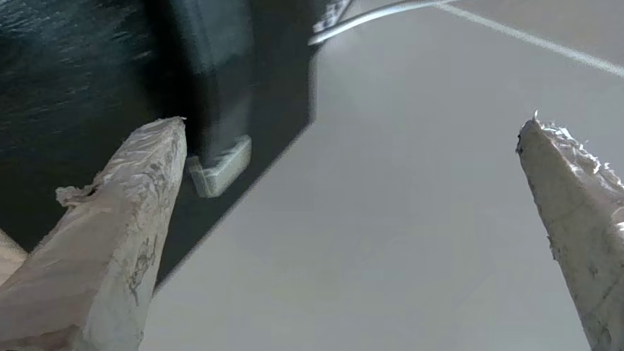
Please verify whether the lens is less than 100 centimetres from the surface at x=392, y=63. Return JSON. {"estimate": true}
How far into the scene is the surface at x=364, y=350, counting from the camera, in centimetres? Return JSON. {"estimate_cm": 44.0}
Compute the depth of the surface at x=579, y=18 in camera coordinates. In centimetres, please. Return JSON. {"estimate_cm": 40.8}
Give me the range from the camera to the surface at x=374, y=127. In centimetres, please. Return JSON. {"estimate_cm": 49.9}
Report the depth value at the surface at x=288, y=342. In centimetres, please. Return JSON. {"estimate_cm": 45.8}
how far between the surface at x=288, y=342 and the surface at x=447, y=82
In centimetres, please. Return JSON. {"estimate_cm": 32.1}
